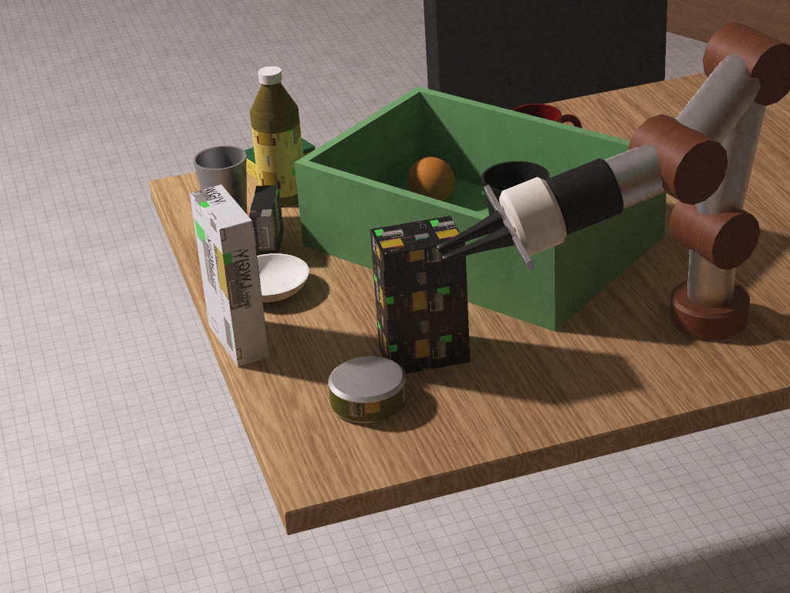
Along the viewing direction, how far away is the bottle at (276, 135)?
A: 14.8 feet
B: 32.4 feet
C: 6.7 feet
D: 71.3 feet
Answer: C
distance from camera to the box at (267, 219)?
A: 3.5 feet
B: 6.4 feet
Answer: B
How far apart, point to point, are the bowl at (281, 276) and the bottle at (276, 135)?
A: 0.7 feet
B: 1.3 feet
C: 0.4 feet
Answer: A
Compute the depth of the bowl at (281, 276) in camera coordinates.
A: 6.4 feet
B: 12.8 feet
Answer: A
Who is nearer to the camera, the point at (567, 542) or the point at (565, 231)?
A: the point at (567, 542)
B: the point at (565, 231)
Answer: B
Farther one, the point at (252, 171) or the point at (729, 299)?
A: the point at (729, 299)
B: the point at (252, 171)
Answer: B
